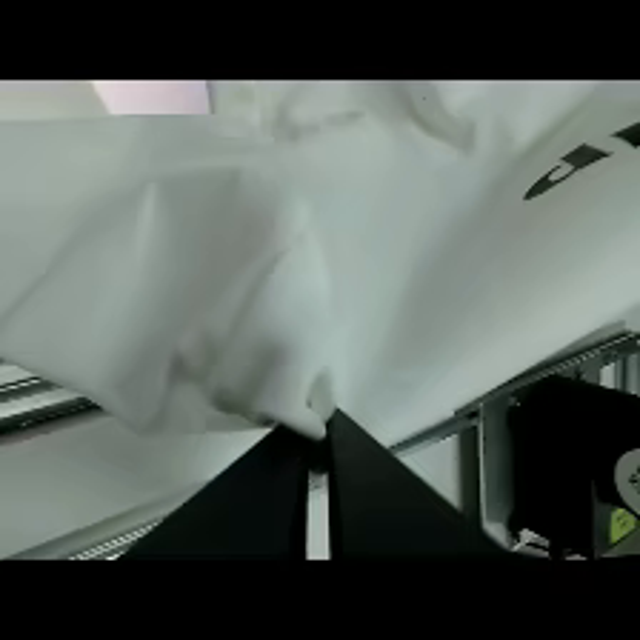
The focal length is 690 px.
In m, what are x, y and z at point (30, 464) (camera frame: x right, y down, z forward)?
(-0.140, 0.070, 0.357)

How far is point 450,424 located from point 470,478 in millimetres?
61

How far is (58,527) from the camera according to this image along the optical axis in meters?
0.371

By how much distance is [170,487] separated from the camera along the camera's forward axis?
1.338ft

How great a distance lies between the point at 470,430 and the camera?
565 mm

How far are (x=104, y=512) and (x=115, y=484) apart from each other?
1.7cm

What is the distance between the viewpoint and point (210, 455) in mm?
422

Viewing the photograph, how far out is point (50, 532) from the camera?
0.368 m

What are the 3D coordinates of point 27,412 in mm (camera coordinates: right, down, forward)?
(-140, 43, 354)

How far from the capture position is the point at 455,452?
0.560 m

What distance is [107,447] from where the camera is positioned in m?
0.381

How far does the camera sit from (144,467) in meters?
0.396

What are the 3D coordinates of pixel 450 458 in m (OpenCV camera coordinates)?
(0.123, 0.104, 0.556)

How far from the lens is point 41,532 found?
1.198ft

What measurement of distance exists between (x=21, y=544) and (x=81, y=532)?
0.104ft
